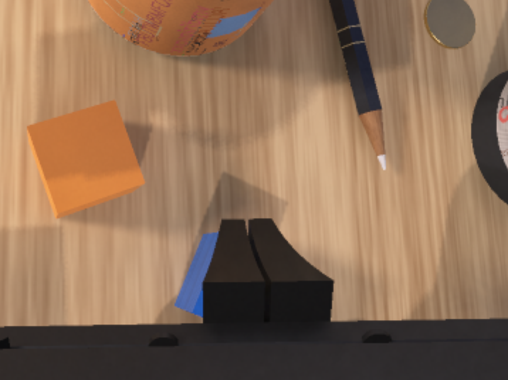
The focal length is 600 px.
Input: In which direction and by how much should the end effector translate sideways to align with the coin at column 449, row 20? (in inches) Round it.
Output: 4 inches to the right
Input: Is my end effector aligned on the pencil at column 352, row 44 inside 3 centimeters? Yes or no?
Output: No
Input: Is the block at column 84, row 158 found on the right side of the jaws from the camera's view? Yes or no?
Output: No
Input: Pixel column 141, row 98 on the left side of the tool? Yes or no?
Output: Yes
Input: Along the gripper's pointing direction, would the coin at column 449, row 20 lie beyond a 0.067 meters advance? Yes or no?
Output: Yes
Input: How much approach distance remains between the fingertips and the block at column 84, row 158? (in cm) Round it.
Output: About 4 centimeters
